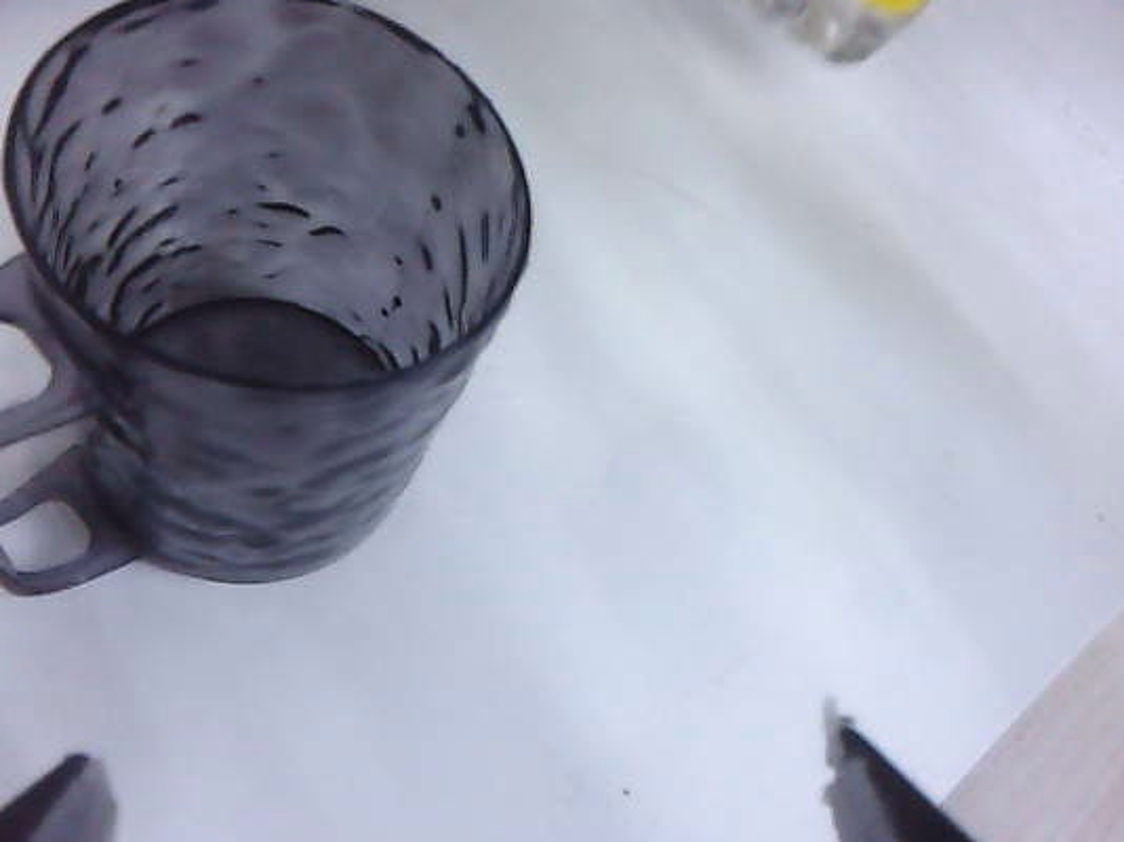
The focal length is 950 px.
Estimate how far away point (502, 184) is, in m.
0.171
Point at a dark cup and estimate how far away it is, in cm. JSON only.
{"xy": [270, 203], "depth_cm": 21.3}
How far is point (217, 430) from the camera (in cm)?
14.4
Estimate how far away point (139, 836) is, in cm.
18.2
